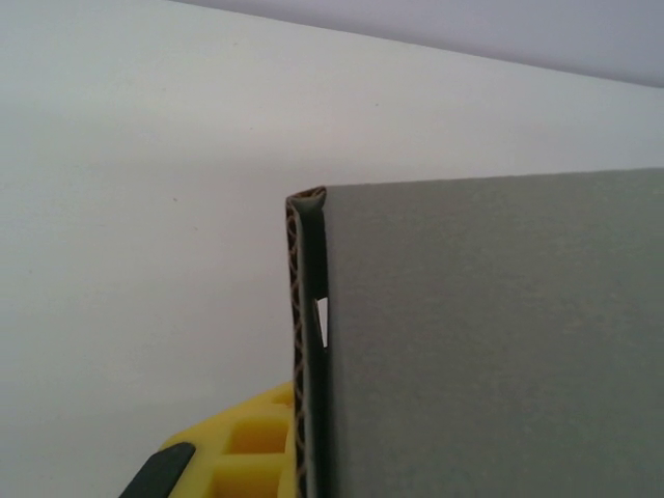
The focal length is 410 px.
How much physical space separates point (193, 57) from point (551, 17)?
0.372 metres

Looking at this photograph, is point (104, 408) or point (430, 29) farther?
point (430, 29)

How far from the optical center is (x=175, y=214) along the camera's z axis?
24.8cm

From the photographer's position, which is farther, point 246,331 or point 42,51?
point 42,51

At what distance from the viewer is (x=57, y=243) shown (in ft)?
0.719

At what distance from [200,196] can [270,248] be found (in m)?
0.057

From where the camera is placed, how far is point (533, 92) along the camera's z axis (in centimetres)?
45.1

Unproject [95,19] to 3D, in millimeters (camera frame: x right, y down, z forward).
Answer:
(-189, -187, 327)

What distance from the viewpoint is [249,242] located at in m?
0.251

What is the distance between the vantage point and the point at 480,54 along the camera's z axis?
1.506 ft

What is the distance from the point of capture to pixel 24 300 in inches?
7.85

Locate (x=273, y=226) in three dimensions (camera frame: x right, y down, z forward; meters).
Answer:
(-0.035, -0.014, 0.262)

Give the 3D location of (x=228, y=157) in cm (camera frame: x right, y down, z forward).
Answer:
(-7.0, -6.4, 28.4)

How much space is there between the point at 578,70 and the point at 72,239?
1.876 feet

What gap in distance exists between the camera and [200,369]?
8.01 inches

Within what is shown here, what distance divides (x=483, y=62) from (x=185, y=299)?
42.2 cm

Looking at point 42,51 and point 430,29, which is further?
point 430,29

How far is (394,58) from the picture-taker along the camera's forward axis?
41.3 centimetres

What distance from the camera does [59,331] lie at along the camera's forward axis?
0.196 metres

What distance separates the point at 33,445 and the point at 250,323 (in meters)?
0.106

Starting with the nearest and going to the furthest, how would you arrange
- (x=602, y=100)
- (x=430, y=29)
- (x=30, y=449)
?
(x=30, y=449), (x=430, y=29), (x=602, y=100)

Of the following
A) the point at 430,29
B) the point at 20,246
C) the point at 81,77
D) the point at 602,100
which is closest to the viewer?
the point at 20,246

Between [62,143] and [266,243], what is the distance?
144 mm
